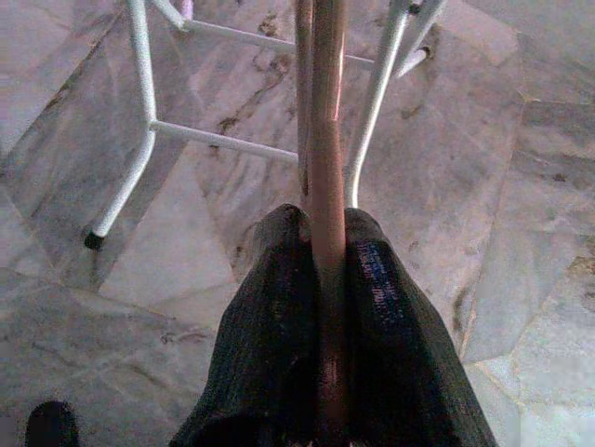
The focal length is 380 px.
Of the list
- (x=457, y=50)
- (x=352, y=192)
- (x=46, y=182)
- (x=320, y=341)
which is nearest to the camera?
(x=320, y=341)

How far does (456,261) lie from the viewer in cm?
71.2

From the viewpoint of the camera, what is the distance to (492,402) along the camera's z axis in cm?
63.4

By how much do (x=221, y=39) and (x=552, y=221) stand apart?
0.806 metres

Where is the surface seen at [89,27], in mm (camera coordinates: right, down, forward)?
(-474, -438, 854)

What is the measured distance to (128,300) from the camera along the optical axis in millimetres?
661

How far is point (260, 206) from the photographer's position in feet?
2.375

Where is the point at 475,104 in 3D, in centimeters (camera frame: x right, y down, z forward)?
(39.6, -25.5, 83.2)

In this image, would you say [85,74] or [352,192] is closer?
[352,192]

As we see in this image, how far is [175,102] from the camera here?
0.793 meters

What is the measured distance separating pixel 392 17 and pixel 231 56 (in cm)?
51.4

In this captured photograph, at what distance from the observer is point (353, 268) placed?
66mm

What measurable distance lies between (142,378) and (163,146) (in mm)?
433

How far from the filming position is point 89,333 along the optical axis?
641 millimetres

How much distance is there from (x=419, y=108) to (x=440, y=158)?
0.126 meters

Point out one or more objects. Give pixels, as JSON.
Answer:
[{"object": "pinkish hanger", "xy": [321, 140]}]

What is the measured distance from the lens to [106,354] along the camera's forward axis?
0.630 metres

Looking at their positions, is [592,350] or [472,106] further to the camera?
[472,106]
